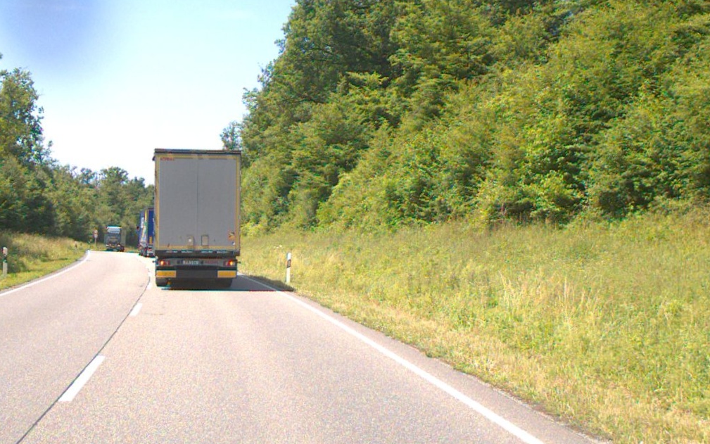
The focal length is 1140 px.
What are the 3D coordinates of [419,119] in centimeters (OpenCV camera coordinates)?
(326, -507, 5931)

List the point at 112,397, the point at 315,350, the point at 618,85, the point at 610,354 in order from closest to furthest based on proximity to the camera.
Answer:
the point at 112,397, the point at 610,354, the point at 315,350, the point at 618,85

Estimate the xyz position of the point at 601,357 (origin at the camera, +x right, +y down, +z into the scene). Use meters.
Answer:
(3.06, 1.62, 14.48)

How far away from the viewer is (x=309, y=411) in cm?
1010

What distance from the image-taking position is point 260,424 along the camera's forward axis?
30.5 feet

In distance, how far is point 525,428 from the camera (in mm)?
9469

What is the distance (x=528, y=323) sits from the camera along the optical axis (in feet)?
58.9

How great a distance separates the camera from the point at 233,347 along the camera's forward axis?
1600 centimetres

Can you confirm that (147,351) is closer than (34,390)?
No

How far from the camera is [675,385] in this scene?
41.1 feet

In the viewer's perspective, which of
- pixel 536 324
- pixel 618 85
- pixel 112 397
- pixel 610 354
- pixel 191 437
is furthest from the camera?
pixel 618 85

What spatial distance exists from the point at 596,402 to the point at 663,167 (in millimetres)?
18022

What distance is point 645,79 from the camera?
3117 cm

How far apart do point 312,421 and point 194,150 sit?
23492 mm

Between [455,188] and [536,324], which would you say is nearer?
[536,324]

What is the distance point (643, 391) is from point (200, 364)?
5.13 m

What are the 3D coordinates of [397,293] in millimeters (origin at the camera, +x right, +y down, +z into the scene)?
(1033, 1704, 28584)

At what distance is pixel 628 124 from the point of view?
99.5ft

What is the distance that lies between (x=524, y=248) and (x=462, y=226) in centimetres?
937

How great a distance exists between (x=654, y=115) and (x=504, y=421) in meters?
20.6

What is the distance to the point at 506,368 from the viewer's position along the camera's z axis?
13.9m

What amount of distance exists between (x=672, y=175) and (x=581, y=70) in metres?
5.34

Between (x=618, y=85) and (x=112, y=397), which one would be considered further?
(x=618, y=85)
